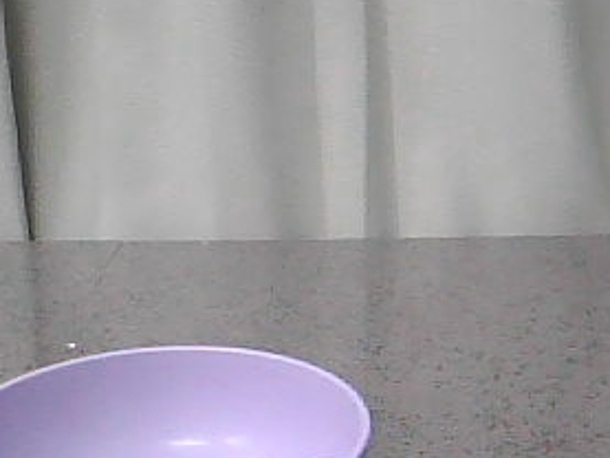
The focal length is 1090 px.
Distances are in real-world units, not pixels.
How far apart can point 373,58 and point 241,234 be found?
0.155 meters

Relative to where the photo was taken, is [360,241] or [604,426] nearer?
[604,426]

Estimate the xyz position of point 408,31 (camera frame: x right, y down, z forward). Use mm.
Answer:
(72, -137, 766)

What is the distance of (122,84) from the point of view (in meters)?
0.772

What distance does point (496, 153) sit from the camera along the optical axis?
30.59 inches

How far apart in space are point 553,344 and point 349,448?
0.824 ft

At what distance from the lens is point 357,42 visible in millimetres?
765

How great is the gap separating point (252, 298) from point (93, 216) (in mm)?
186

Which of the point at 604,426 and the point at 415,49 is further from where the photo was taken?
the point at 415,49

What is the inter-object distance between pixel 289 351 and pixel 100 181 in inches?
10.81

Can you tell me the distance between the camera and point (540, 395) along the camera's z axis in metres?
0.508

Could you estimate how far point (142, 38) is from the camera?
76.4cm

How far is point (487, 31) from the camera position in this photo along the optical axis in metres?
0.755

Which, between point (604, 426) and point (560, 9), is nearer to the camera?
point (604, 426)

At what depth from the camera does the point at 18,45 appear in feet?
2.487

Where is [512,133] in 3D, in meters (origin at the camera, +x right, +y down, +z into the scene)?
(0.146, -0.068, 0.771)

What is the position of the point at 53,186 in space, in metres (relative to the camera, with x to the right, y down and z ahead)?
(-0.175, -0.030, 0.784)

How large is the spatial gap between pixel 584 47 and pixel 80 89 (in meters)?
0.350

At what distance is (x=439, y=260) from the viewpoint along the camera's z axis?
72.2 centimetres

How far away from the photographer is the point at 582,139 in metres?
0.771

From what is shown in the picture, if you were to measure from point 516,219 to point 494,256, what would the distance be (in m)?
0.066
